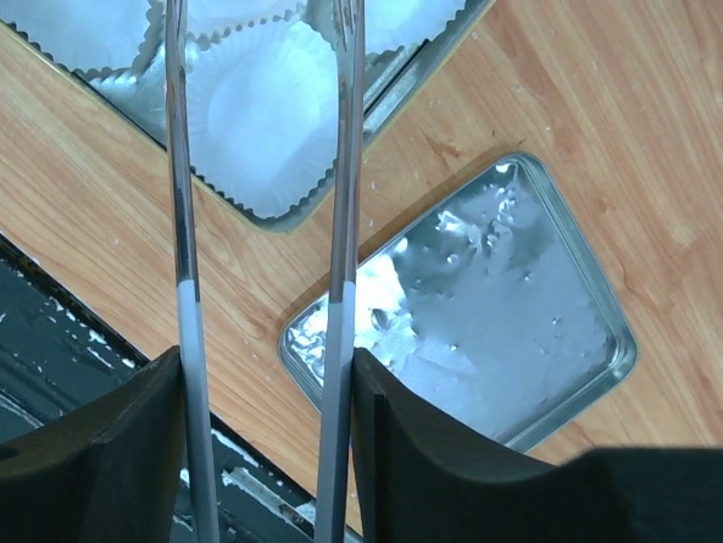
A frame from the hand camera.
TCP to the tray at (490,317) along tool axis: 118 mm
end effector to the paper liner at (263,76) axial: 154 mm
the tray at (490,317) left/right from fingers: 131 mm to the right
